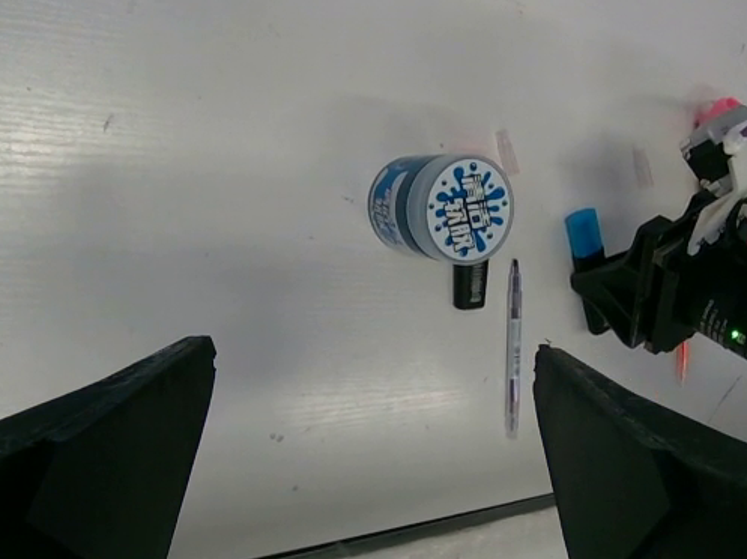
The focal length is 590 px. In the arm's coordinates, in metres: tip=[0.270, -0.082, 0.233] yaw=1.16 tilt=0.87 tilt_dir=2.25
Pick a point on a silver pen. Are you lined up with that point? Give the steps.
Silver pen: pixel (511, 398)
Spot straight below the gripper: (203, 269)
Gap right in the image ≈ 0.232 m
Gap up in the image ≈ -0.115 m
Image right, in the arm's axes = (cos(yaw), sin(yaw)) = (cos(1.16), sin(1.16)) = (0.399, 0.917)
Image up, in the arm's axes = (-sin(yaw), cos(yaw)) = (-0.917, 0.399)
Move = gap right × image right + gap up × image up = 0.232 × (0.399, 0.917) + (-0.115) × (-0.917, 0.399) = (0.198, 0.167) m
Goal = tip + move = (0.270, -0.082) + (0.198, 0.167) = (0.468, 0.085) m
Length of the move = √(0.198² + 0.167²) = 0.259 m
Lined up (within 0.02 m)? 0.259 ≥ 0.02, so no
